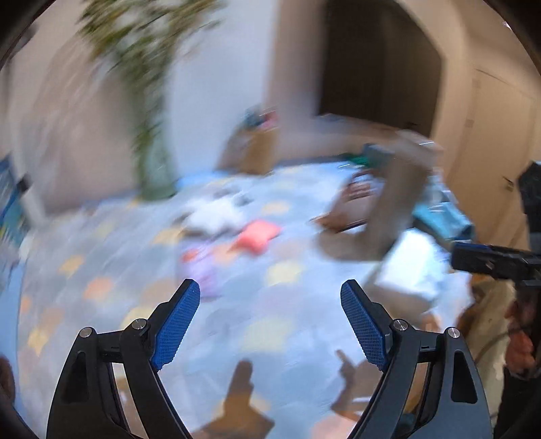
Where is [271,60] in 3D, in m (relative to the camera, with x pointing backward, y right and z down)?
(-0.382, 0.007, -0.393)

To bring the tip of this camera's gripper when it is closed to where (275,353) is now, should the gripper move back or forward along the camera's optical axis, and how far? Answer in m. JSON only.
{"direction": "forward", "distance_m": 0.058}

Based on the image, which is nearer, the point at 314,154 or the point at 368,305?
the point at 368,305

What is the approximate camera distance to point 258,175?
472 millimetres

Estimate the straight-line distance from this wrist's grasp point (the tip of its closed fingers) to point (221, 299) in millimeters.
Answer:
127

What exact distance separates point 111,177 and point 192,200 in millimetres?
219

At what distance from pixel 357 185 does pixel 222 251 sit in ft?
0.772

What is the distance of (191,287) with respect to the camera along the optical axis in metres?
0.101

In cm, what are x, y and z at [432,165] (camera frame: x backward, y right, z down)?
(-18.9, 20.3, -7.3)

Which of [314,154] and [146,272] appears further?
[314,154]

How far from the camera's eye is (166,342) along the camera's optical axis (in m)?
0.068

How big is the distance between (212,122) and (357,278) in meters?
0.429

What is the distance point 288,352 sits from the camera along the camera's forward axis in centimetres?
19.0

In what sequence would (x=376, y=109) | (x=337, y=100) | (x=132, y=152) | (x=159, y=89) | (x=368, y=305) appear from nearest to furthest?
(x=368, y=305) < (x=159, y=89) < (x=132, y=152) < (x=337, y=100) < (x=376, y=109)

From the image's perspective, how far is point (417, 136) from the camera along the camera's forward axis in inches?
8.07

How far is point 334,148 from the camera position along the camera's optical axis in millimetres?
661

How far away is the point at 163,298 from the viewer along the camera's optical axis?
0.221m

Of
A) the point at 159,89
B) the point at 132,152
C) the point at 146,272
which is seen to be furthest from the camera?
the point at 132,152

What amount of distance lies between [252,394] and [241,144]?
45.7 centimetres

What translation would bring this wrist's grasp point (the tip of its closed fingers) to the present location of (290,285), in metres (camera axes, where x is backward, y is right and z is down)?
(-0.127, 0.030, 0.043)

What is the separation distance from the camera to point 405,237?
0.888 feet

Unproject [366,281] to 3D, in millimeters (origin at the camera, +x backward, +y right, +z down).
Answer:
(-266, 141, 81)

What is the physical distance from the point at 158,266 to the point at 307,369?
0.751 ft

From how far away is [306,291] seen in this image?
0.252m

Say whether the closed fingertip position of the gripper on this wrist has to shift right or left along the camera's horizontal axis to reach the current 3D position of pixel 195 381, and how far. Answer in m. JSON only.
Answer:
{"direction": "left", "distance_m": 0.071}

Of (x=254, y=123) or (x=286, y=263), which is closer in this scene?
(x=286, y=263)

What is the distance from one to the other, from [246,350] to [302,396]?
0.254ft
